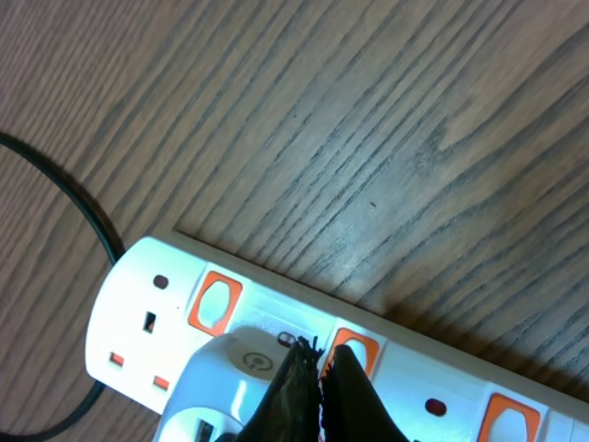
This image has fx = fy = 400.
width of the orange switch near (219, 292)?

Approx. 0.015 m.

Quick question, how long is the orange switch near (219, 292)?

Approx. 0.022 m.

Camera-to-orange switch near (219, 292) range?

Approx. 0.154 m.

